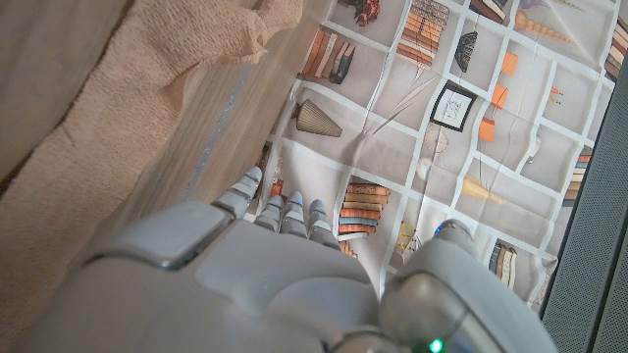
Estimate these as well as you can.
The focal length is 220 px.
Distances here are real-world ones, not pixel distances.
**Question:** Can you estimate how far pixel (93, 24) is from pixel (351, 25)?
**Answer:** 60.0 cm

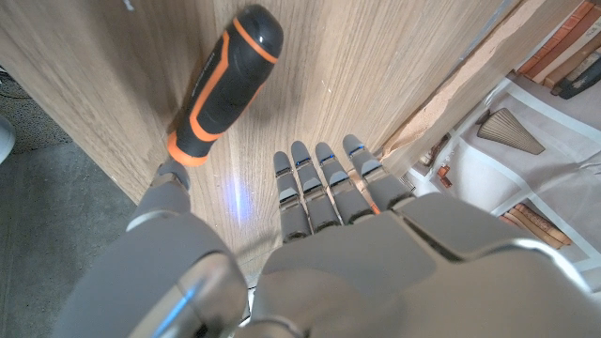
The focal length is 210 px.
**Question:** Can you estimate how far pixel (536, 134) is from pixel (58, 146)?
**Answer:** 171.0 cm

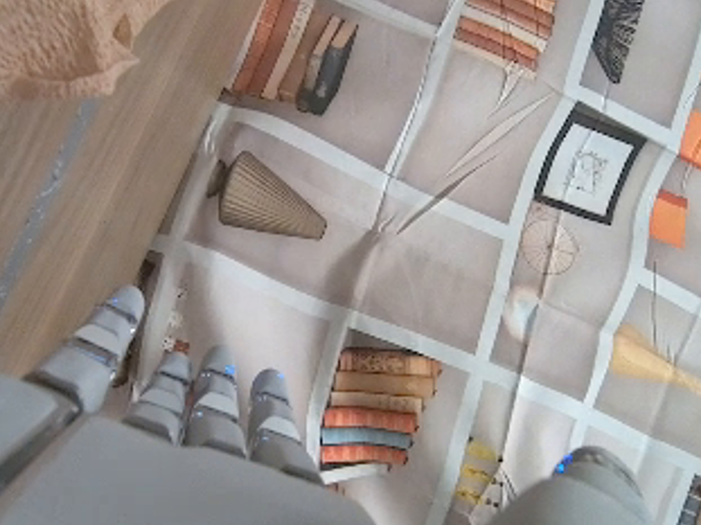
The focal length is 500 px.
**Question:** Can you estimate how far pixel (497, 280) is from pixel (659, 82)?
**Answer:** 30.1 cm

